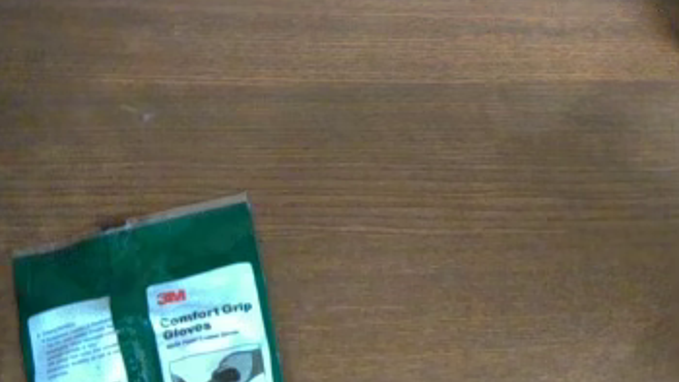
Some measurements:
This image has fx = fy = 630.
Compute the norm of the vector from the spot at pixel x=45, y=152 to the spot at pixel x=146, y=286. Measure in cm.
11.4
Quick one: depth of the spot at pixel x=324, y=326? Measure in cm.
37.3
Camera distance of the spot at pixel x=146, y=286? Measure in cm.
38.1
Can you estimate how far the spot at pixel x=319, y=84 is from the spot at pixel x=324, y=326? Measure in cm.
16.0
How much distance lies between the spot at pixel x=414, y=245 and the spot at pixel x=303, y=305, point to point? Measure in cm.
7.6
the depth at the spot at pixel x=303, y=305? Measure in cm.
37.8
